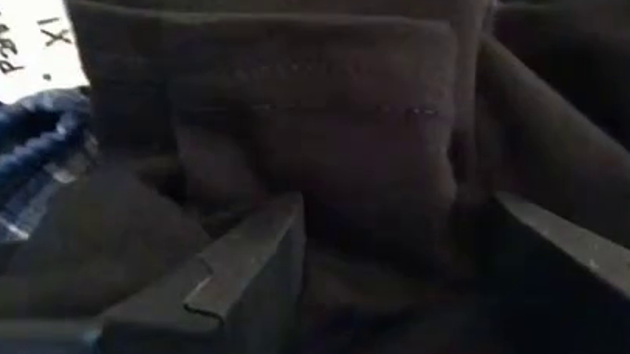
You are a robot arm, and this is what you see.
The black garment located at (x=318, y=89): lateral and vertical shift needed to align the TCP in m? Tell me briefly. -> 0.017m left and 0.028m up.
